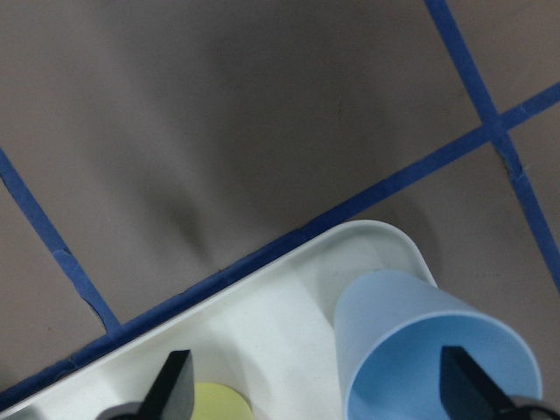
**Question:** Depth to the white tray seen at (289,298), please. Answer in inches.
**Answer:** Looks like 9.1 in.

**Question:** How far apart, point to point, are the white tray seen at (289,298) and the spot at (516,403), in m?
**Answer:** roughly 0.130 m

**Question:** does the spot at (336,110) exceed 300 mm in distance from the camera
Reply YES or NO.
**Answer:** NO

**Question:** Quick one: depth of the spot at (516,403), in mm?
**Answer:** Somewhere near 121 mm.

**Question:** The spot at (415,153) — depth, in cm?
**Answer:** 22.5 cm, roughly.

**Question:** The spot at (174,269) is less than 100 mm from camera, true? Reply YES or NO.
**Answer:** NO

